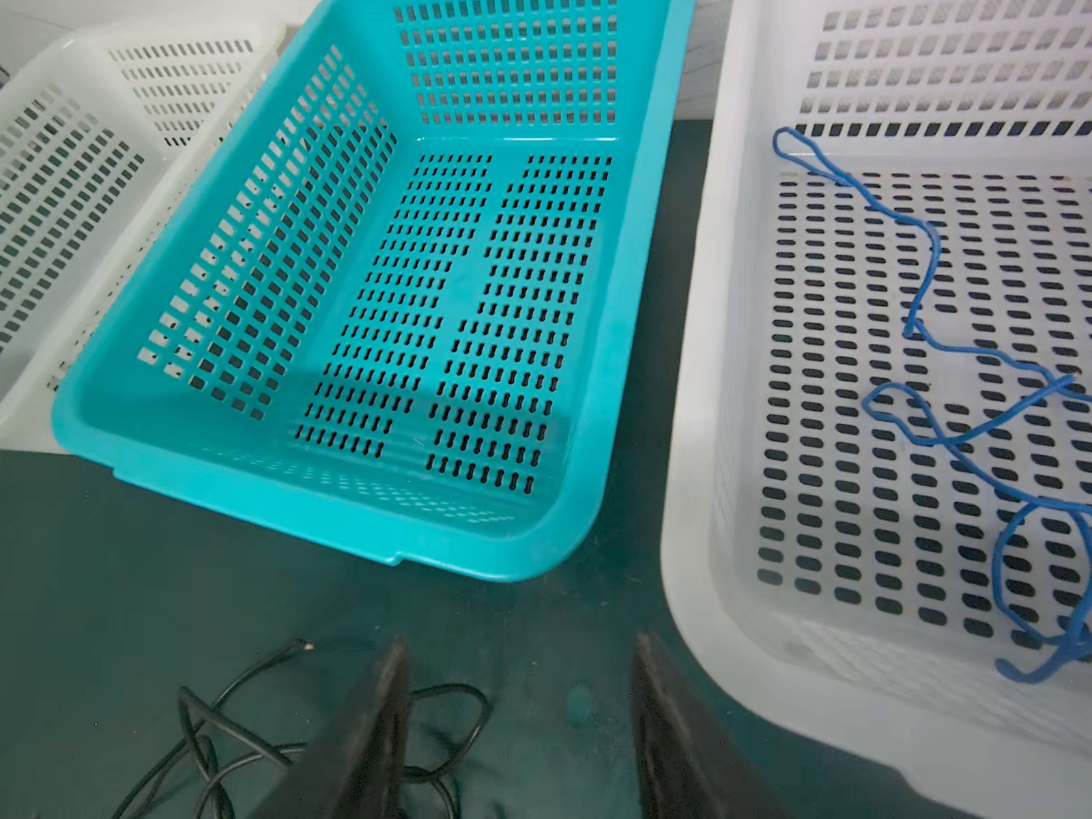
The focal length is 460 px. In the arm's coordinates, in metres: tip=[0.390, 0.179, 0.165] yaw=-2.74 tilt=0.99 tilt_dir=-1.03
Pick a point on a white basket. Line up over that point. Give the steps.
White basket: at (829, 533)
Where the gripper would land: (577, 664)
Offset right in the image ≈ 0.122 m
Offset up in the image ≈ 0.050 m
Image right, in the arm's axes = (cos(yaw), sin(yaw)) = (cos(-2.74), sin(-2.74)) = (-0.920, -0.391)
Image up, in the arm's axes = (-sin(yaw), cos(yaw)) = (0.391, -0.920)
Move = offset right × image right + offset up × image up = 0.122 × (-0.920, -0.391) + 0.050 × (0.391, -0.920) = (-0.093, -0.094) m
Target = tip + move = (0.390, 0.179) + (-0.093, -0.094) = (0.297, 0.085) m
Distance to move = √((-0.093)² + (-0.094)²) = 0.132 m
Lined up to begin with (within 0.02 m)? 0.132 ≥ 0.02, so no
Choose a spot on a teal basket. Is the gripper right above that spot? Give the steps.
Teal basket: at (351, 368)
Where the gripper would land: (577, 664)
Offset right in the image ≈ -0.145 m
Offset up in the image ≈ 0.171 m
Image right, in the arm's axes = (cos(yaw), sin(yaw)) = (cos(-2.74), sin(-2.74)) = (-0.920, -0.391)
Image up, in the arm's axes = (-sin(yaw), cos(yaw)) = (0.391, -0.920)
Move = offset right × image right + offset up × image up = -0.145 × (-0.920, -0.391) + 0.171 × (0.391, -0.920) = (0.200, -0.101) m
Target = tip + move = (0.390, 0.179) + (0.200, -0.101) = (0.590, 0.078) m
Distance to move = √(0.200² + (-0.101)²) = 0.224 m
Lined up (within 0.02 m)? 0.224 ≥ 0.02, so no
